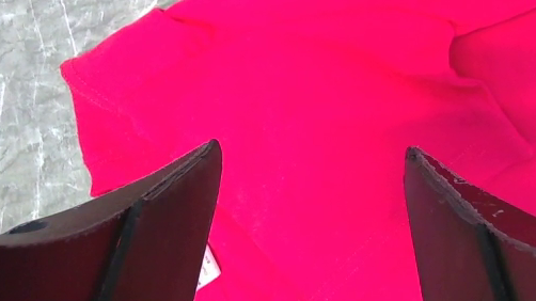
Query: Is the red fabric at (x=477, y=21) less than 0.06 meters away from the gripper tips or not?
Result: no
Query: What's the straight-line gap from fingertip to the white label? A rough figure will do.
Result: 0.17 meters
